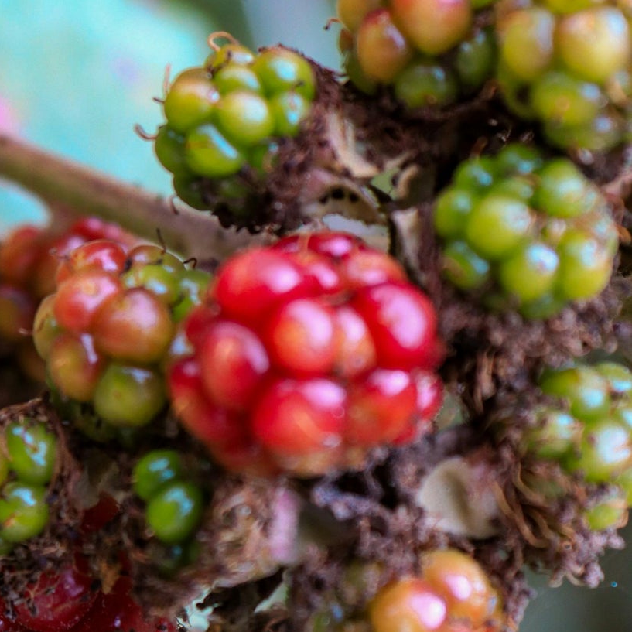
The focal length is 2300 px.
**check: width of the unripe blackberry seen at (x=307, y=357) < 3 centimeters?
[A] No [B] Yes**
[B] Yes

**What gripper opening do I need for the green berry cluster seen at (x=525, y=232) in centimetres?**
1.0 centimeters

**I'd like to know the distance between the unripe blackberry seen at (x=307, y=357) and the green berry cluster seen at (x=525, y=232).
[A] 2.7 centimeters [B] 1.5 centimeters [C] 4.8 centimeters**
[B] 1.5 centimeters

